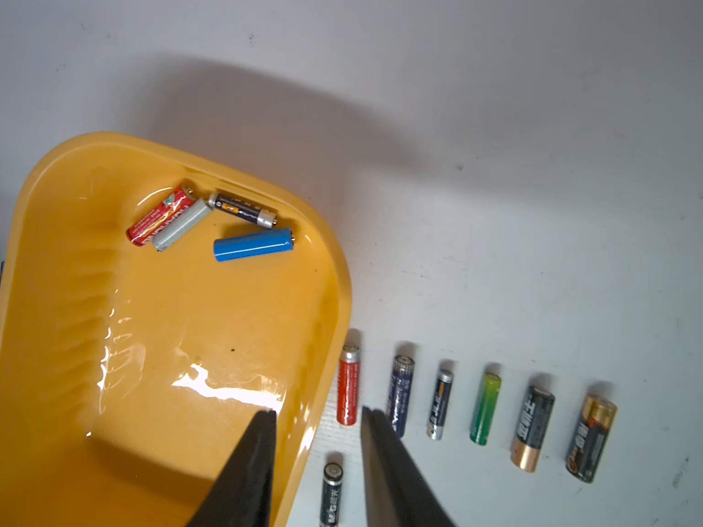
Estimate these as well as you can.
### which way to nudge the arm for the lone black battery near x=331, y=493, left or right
Right.

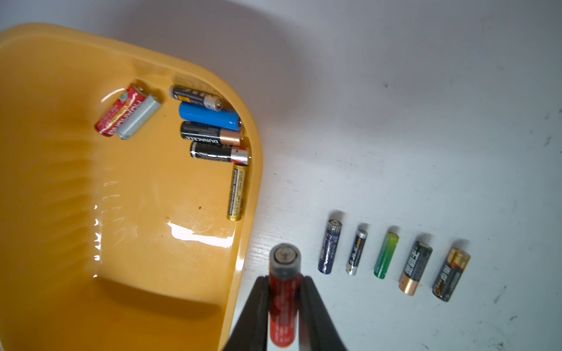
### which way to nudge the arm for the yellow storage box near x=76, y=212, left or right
Left.

